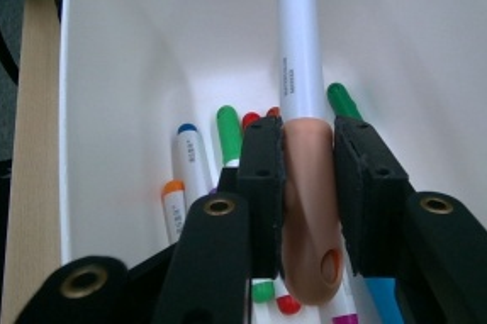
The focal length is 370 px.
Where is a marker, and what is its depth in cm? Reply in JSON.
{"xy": [192, 163], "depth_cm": 24.6}
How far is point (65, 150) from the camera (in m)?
0.10
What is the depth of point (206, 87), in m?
0.29
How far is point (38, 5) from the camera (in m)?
0.33
